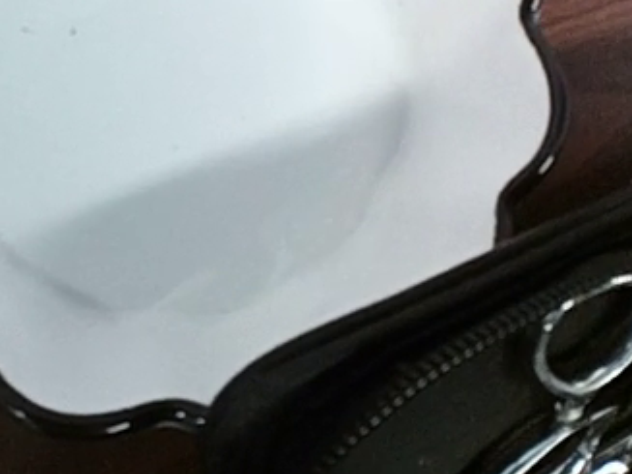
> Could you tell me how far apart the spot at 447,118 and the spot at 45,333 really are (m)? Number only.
0.086
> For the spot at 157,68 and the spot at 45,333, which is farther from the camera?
spot at 157,68
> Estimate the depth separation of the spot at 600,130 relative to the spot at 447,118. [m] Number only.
0.043
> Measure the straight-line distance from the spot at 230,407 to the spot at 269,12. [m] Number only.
0.090
